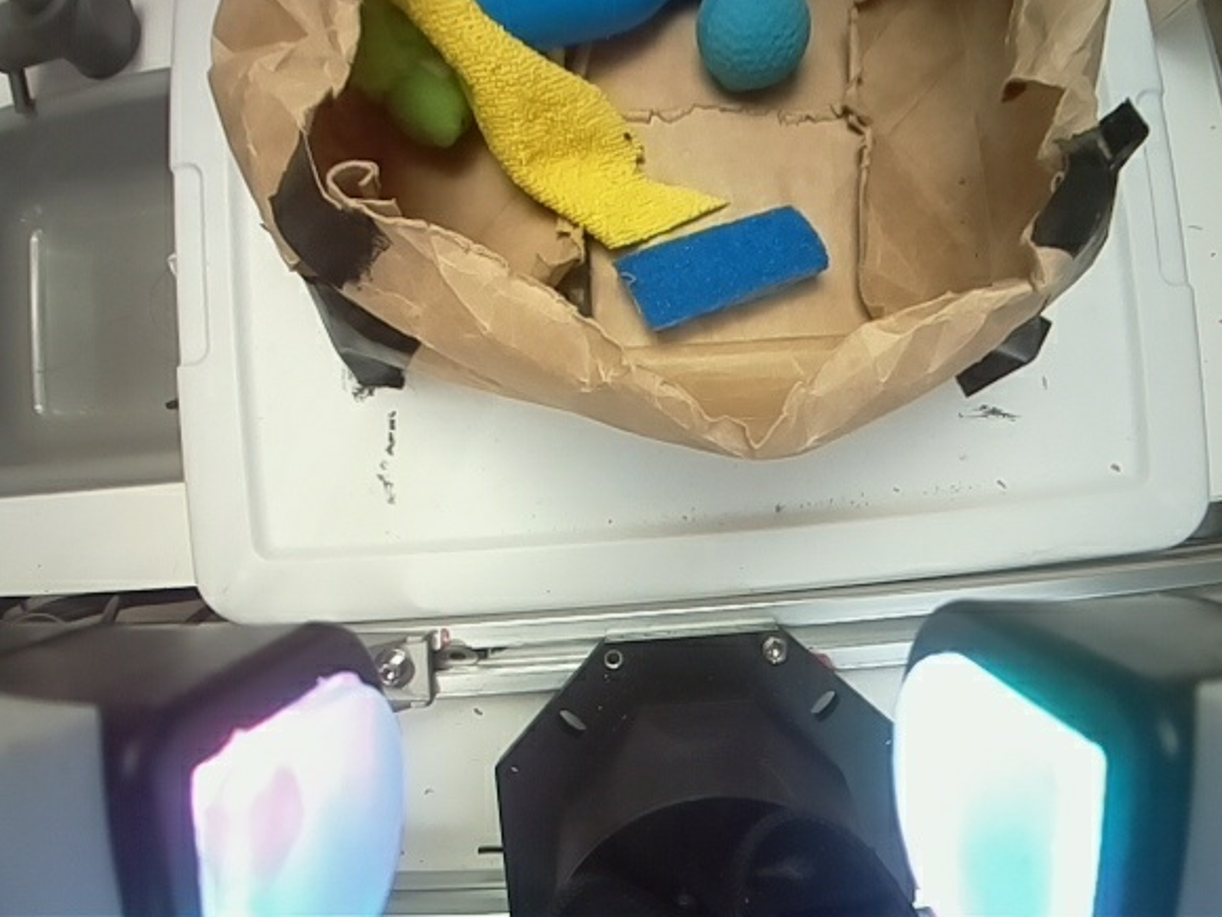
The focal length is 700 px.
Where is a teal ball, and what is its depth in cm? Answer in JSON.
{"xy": [753, 30], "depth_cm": 23.4}
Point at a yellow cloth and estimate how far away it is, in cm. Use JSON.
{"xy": [553, 127], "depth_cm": 24.2}
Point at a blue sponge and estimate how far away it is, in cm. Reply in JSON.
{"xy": [698, 275], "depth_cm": 24.5}
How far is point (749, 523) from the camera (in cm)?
26.9
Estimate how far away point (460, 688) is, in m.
0.27
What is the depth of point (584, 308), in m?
0.26
